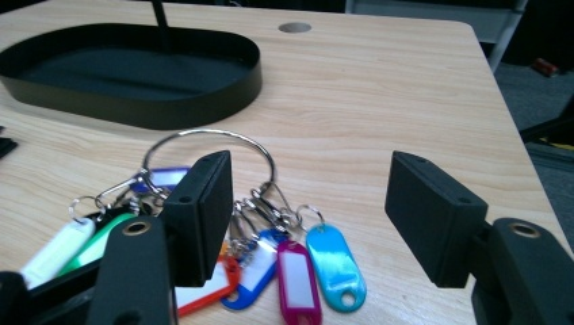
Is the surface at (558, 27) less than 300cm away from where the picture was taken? yes
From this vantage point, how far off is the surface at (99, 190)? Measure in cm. 20.3cm
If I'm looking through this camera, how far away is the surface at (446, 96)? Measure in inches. 11.2in
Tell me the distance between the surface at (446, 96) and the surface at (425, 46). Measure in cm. 12.7cm
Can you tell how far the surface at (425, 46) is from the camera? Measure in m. 0.375m
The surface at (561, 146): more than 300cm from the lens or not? no
